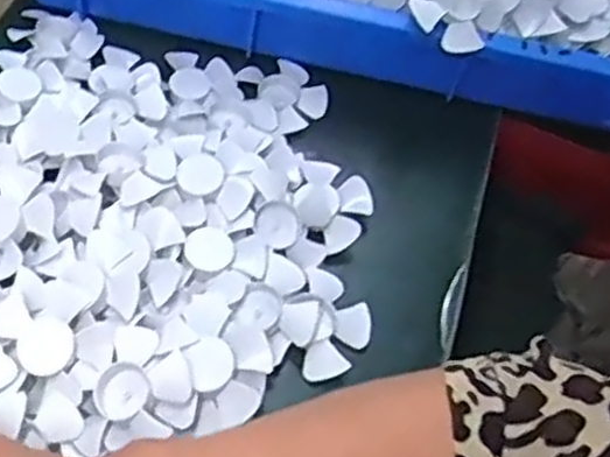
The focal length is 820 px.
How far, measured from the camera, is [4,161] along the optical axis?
0.523 m

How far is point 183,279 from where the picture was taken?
0.506m

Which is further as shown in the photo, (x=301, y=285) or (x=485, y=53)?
(x=485, y=53)

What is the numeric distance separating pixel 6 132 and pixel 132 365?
199mm

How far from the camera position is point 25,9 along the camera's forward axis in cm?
62.3

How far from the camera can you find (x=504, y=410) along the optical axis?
40.4cm

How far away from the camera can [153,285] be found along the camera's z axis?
0.499m

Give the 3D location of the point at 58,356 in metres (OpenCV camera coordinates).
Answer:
(-0.139, 0.071, 0.461)

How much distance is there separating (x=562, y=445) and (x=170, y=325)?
0.215 meters

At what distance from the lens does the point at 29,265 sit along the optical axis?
1.624 feet

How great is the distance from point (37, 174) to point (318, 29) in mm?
232

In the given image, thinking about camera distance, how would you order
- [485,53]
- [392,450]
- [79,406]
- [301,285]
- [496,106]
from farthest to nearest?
[496,106], [485,53], [301,285], [79,406], [392,450]

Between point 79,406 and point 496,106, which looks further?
point 496,106

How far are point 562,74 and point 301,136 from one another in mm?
190

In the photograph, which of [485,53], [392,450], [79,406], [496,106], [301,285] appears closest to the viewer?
[392,450]

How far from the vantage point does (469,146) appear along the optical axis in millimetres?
650

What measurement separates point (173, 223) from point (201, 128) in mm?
106

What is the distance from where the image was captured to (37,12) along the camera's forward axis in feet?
2.036

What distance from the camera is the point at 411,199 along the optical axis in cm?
60.1

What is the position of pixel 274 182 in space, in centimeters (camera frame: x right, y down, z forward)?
(-2.1, -3.2, 55.5)

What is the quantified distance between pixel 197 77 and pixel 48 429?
11.19 inches

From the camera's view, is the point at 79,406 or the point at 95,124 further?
the point at 95,124

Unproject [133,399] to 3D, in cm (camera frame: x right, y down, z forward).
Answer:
(-9.5, 9.3, 45.8)
